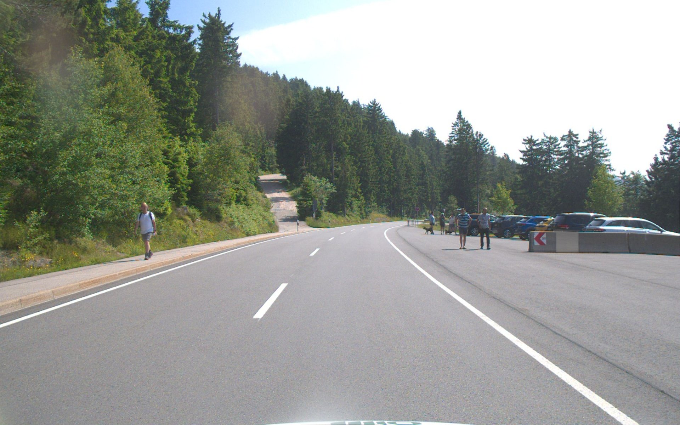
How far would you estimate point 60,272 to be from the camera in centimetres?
1450

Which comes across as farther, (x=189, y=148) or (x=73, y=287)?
(x=189, y=148)

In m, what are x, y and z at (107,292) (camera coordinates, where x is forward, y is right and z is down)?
(11.04, -4.60, 1.52)

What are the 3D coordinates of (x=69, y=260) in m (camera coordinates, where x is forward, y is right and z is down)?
(16.51, -7.96, 1.40)

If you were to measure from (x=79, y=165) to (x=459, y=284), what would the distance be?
1326 cm

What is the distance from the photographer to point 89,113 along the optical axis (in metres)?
18.4

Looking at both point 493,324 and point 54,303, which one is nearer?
point 493,324

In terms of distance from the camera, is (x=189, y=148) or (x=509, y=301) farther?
(x=189, y=148)

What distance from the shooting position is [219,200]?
44.0 m

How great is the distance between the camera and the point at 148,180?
971 inches

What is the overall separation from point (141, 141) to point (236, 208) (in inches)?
912

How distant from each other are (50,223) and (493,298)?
1458 cm

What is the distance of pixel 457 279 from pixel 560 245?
11.9 m

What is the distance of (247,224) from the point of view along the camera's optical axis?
42.9 metres

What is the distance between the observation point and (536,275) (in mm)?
14424

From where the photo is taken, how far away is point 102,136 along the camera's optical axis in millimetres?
19600

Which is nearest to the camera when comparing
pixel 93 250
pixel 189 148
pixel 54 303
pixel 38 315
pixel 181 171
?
pixel 38 315

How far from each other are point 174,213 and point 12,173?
469 inches

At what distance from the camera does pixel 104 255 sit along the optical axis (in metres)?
19.0

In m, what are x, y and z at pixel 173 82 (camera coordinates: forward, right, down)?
(37.13, -11.18, -7.82)

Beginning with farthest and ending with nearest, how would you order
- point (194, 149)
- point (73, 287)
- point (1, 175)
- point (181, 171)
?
1. point (194, 149)
2. point (181, 171)
3. point (1, 175)
4. point (73, 287)

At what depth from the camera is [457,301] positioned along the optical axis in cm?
994

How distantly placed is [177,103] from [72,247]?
20.7 m
